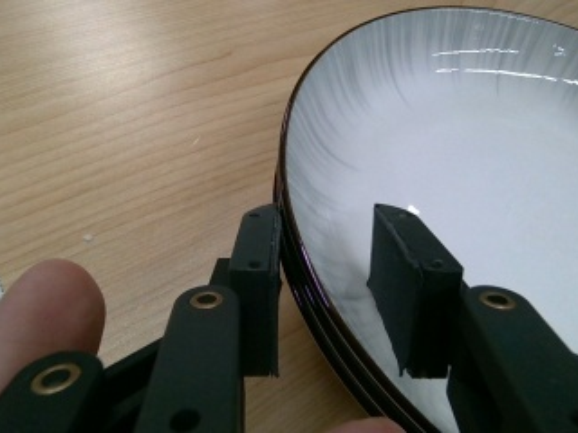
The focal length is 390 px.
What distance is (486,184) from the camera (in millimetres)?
166

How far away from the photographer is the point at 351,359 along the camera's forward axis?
7.9 centimetres

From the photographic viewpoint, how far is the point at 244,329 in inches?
2.92

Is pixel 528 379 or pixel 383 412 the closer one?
pixel 528 379

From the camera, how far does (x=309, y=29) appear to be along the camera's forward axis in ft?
0.75

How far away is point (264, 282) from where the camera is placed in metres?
0.07

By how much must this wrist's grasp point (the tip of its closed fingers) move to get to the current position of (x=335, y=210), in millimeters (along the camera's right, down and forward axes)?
(5, -10, 19)

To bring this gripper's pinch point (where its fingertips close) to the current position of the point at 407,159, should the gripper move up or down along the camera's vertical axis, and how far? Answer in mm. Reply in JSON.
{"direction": "up", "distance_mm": 31}

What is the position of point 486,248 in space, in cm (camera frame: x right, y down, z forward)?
(7.6, 1.2, 14.8)

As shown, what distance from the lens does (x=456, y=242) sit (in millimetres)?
146

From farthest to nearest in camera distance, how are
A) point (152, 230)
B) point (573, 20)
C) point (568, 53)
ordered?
point (573, 20) → point (568, 53) → point (152, 230)

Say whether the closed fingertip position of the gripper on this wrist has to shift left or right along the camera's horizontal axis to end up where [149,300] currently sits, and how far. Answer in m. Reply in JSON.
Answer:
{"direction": "left", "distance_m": 0.057}

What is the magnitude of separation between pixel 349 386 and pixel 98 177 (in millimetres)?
122

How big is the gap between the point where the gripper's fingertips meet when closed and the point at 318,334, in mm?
32

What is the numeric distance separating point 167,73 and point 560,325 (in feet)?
0.64

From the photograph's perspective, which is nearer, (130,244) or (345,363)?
(345,363)

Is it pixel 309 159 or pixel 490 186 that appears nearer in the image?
pixel 309 159

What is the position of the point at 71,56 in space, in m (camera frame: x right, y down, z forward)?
(-0.105, -0.077, 0.189)

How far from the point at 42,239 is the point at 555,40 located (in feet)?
0.71

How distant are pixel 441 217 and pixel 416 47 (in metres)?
0.07

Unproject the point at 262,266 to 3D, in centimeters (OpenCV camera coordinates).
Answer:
(-0.5, 0.9, 7.3)

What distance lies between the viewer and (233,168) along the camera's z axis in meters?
0.16

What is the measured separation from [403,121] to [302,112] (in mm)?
62

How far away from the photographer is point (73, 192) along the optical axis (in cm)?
14.8

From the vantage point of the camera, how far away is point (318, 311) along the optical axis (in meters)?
0.08

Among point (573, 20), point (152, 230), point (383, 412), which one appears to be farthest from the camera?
point (573, 20)

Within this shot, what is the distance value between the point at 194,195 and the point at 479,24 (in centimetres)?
13.8
